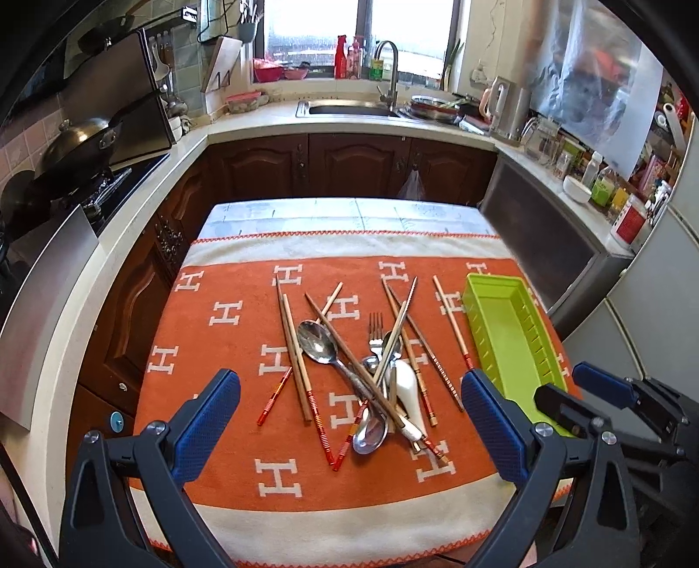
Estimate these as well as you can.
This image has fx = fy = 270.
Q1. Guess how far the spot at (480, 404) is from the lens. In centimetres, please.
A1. 8.9 centimetres, roughly.

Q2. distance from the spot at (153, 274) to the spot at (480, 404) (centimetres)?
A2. I'd say 62.9 centimetres.

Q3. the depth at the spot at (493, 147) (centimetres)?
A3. About 83.2 centimetres.

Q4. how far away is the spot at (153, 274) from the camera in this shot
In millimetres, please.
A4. The camera is 482 millimetres from the spot at (153, 274).

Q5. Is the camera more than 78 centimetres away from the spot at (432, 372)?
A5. no

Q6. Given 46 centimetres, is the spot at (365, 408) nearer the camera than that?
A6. yes

